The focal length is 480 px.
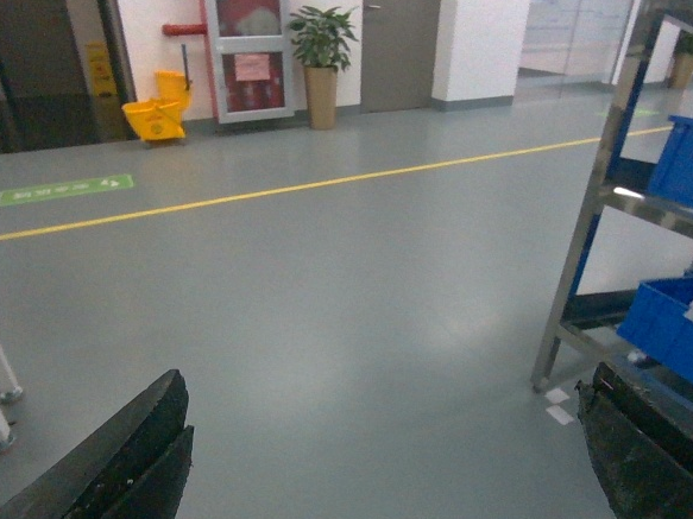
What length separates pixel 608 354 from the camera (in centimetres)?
122.3

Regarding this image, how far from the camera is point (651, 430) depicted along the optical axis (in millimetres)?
80

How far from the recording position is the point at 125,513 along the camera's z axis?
2.90 inches

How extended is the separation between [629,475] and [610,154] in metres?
1.20

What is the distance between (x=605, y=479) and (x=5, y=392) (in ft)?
5.58

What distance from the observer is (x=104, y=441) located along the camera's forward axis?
2.92 inches

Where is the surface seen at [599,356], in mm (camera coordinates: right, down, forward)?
(654, 253, 1225)

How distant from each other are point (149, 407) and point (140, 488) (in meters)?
0.01

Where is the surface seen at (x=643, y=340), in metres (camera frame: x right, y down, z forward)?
(0.775, 0.212, 1.236)

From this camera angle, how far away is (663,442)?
0.254ft

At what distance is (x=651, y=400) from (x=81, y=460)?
9.2 centimetres

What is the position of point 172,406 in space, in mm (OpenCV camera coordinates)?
(-32, 28, 88)

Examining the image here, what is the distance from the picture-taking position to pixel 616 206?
3.639 feet

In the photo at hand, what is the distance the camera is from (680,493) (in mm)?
73

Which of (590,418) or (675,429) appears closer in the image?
(675,429)

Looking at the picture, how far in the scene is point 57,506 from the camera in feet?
0.21

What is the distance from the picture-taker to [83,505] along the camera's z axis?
65 mm
